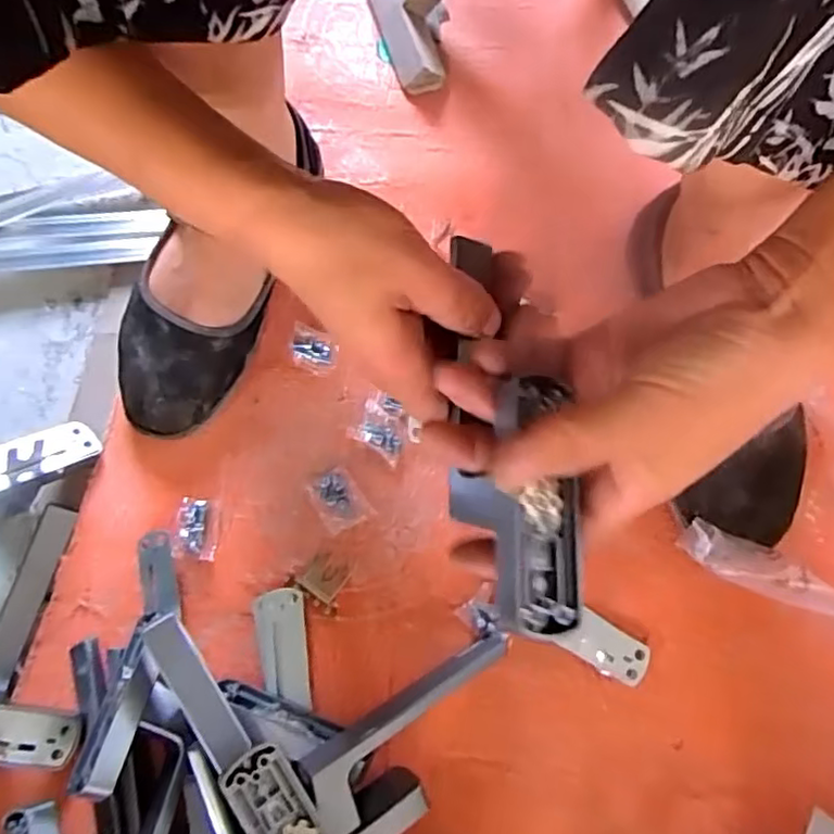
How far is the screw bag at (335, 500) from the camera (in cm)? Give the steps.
Edge pixels: (324, 470), (353, 526)
Actual size ≈ 4.2 cm
Size in the image = sqrt((353 - 324)^2 + (526 - 470)^2) = 63 px
Focal length ≈ 670 px
Depth = focal length * actual size / size in the image = 670 * 4.2 / 63 = 44.7 cm
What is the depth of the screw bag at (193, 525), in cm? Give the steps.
Edge pixels: (199, 499), (200, 560)
Actual size ≈ 4.0 cm
Size in the image = sqrt((200 - 199)^2 + (560 - 499)^2) = 61 px
Depth = focal length * actual size / size in the image = 670 * 4.0 / 61 = 43.9 cm
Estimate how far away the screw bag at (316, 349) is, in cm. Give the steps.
Edge pixels: (313, 328), (313, 369)
Actual size ≈ 3.0 cm
Size in the image = 369 - 328 = 41 px
Depth = focal length * actual size / size in the image = 670 * 3.0 / 41 = 49.0 cm
